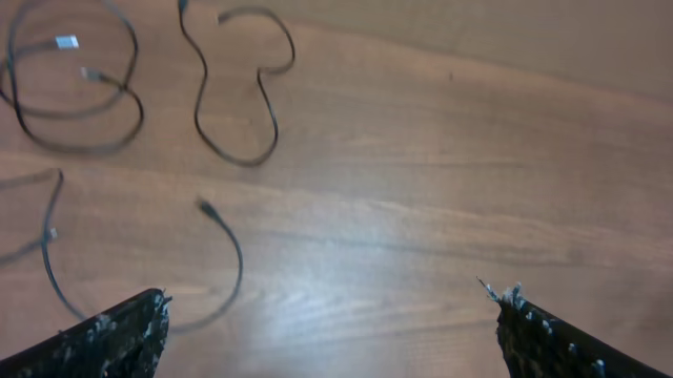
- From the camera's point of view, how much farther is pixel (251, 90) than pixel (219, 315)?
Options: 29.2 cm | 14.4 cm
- 14.4 cm
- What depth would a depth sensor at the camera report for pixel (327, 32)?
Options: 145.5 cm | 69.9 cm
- 69.9 cm
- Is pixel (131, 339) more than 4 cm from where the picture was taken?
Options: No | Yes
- Yes
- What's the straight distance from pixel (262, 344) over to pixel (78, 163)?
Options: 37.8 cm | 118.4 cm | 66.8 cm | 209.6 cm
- 37.8 cm
